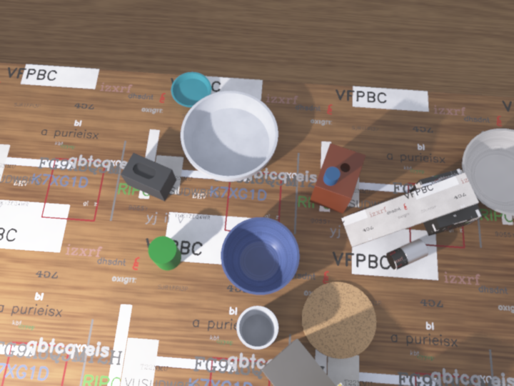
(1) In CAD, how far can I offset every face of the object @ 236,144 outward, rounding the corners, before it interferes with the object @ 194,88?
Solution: 1.2 centimeters.
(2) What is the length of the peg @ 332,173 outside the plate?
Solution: 2.0 centimeters.
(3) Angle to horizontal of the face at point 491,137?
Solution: 55 degrees.
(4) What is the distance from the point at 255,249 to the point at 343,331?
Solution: 16.0 centimeters.
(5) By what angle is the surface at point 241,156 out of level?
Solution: 0 degrees.
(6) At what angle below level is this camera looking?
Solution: 70 degrees.
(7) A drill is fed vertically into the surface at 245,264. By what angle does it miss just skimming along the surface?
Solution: 87 degrees.
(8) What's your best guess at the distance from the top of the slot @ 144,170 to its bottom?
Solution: 0.5 centimeters.
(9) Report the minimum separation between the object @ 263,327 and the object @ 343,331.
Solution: 3.7 centimeters.
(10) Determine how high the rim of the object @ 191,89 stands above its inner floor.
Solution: 0.8 centimeters.
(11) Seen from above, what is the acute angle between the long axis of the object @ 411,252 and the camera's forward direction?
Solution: 65 degrees.
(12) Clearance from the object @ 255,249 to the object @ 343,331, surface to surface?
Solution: 4.1 centimeters.
